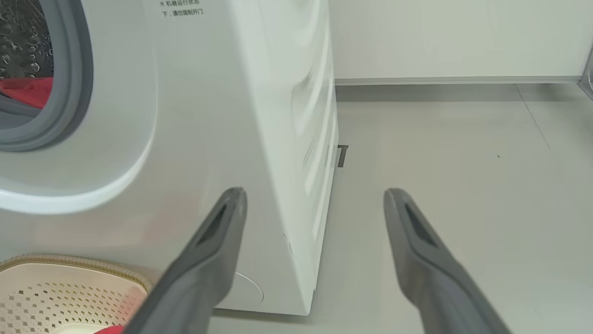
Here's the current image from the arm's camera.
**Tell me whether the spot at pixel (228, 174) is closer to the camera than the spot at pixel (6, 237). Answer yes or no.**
yes

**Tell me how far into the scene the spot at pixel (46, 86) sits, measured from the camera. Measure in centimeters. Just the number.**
39.6

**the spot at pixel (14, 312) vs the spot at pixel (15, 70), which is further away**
spot at pixel (15, 70)

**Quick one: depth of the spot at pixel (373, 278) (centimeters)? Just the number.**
49.4

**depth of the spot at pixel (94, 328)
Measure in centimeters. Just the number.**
47.7

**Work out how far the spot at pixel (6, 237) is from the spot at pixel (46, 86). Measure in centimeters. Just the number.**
19.7

